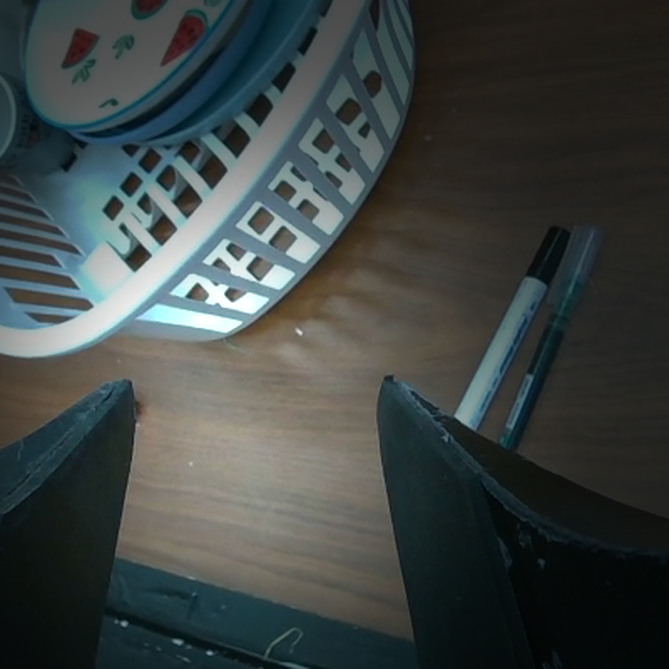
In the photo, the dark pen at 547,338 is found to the right of the gripper.
